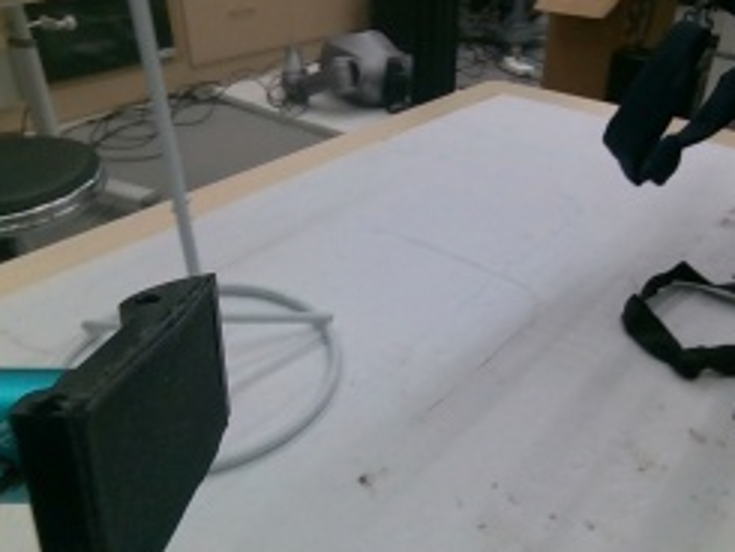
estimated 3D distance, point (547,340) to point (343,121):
2214 millimetres
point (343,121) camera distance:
2454 millimetres
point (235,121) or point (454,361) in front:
point (454,361)
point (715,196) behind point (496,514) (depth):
233 millimetres
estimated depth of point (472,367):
318 millimetres
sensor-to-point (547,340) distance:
333 millimetres
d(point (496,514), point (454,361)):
91 millimetres
